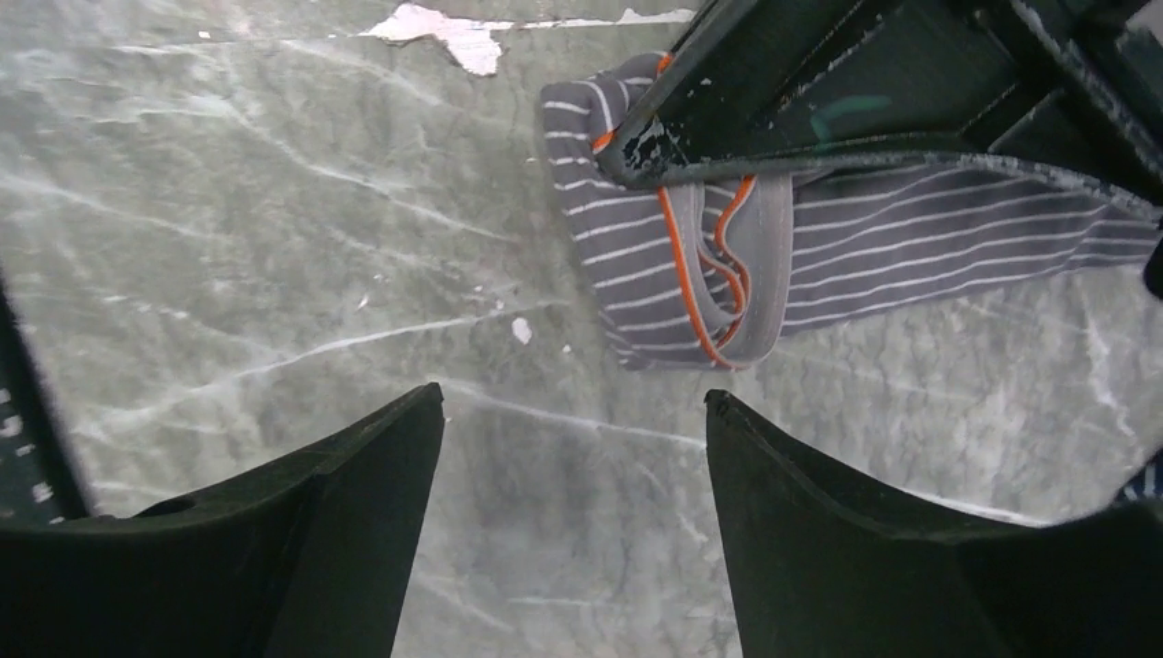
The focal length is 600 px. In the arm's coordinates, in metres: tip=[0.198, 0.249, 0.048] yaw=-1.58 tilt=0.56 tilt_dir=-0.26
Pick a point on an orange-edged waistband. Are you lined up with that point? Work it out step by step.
Orange-edged waistband: pixel (691, 277)
Going straight down, the gripper lands at: (555, 345)
Gap right in the image ≈ 0.033 m
Gap up in the image ≈ 0.028 m
Image right, in the arm's axes = (cos(yaw), sin(yaw)) = (cos(-1.58), sin(-1.58)) = (-0.009, -1.000)
Image up, in the arm's axes = (-sin(yaw), cos(yaw)) = (1.000, -0.009)
Move = gap right × image right + gap up × image up = 0.033 × (-0.009, -1.000) + 0.028 × (1.000, -0.009) = (0.028, -0.033) m
Goal = tip + move = (0.198, 0.249) + (0.028, -0.033) = (0.226, 0.216) m
Distance to move = √(0.028² + (-0.033)²) = 0.043 m
Lined up (within 0.02 m)? 0.043 ≥ 0.02, so no
